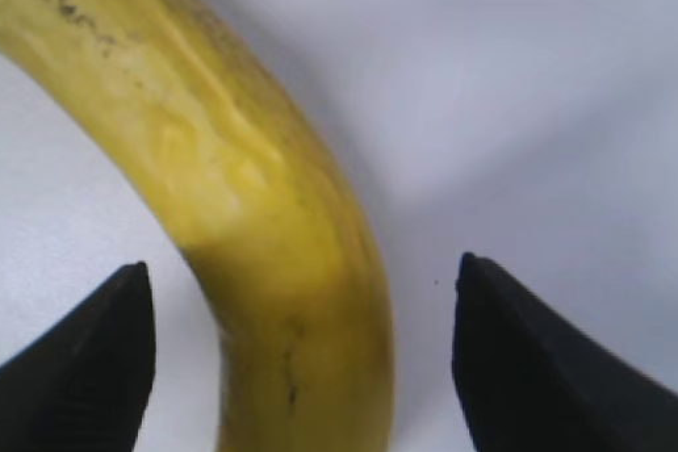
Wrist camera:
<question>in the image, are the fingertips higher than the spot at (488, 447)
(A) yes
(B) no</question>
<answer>(A) yes</answer>
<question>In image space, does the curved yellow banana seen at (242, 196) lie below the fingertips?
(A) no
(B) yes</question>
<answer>(A) no</answer>
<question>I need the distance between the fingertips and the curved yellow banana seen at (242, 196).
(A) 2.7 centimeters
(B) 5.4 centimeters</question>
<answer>(A) 2.7 centimeters</answer>
